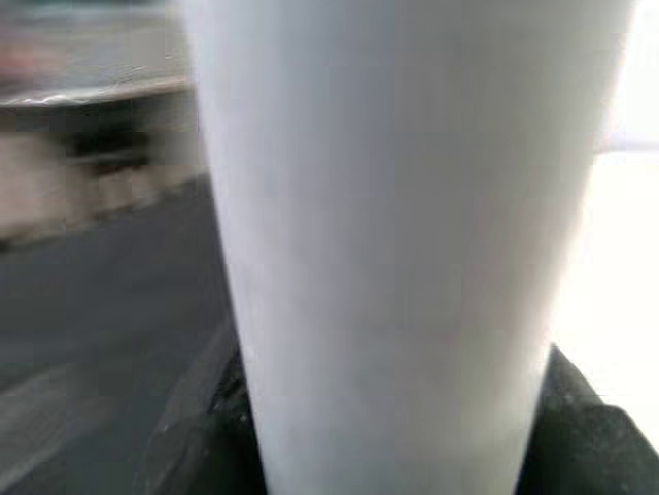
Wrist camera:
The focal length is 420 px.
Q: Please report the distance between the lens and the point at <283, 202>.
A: 4.6 cm.
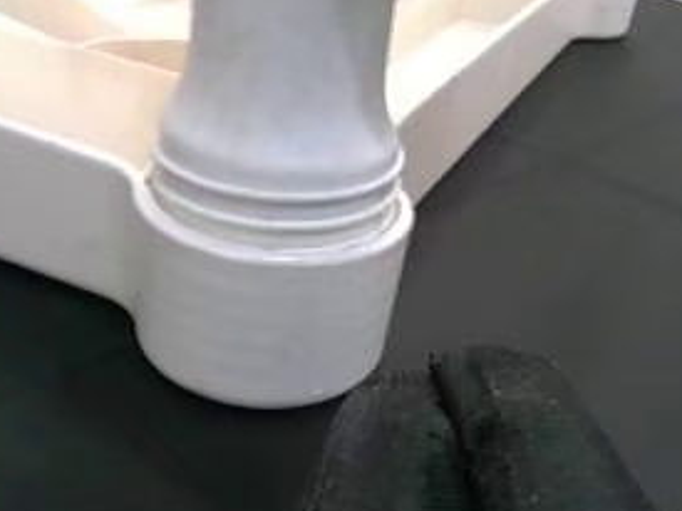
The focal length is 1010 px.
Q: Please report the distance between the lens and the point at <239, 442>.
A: 22.4 cm.
